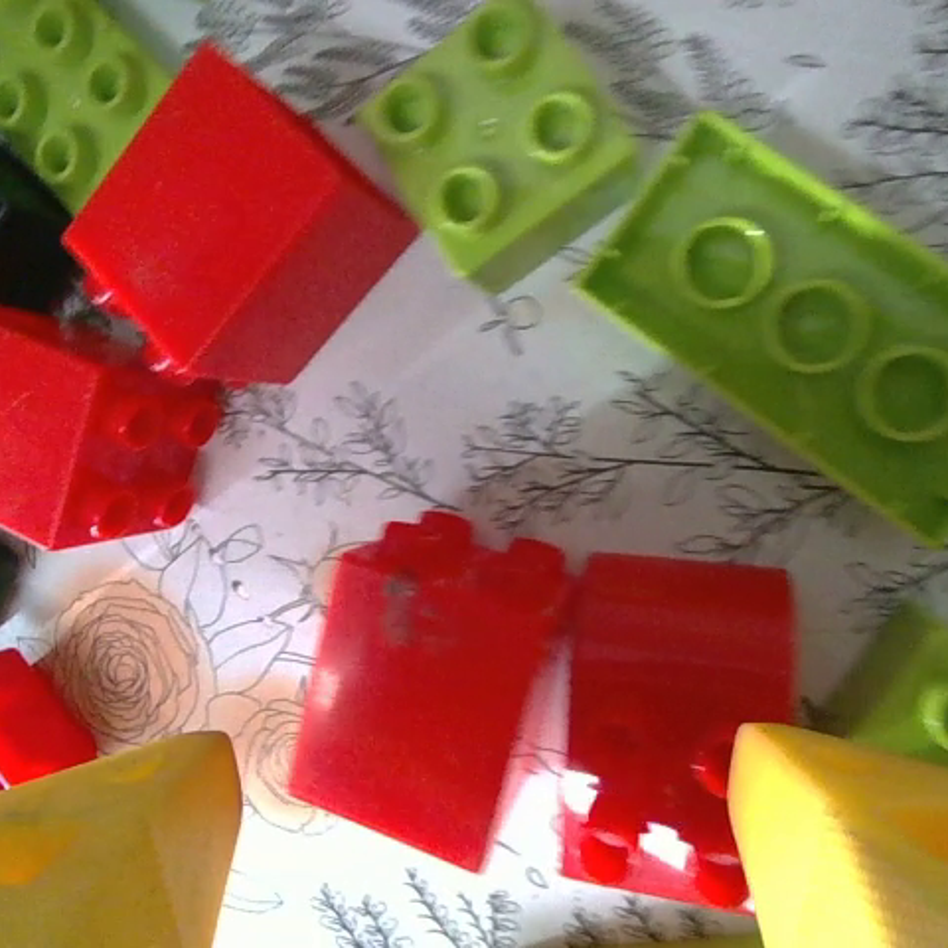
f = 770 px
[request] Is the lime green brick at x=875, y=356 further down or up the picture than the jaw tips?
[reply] up
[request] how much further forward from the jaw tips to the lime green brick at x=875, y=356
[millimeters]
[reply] 35 millimeters
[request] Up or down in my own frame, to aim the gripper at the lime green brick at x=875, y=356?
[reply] up
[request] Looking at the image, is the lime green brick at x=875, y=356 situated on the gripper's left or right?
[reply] right
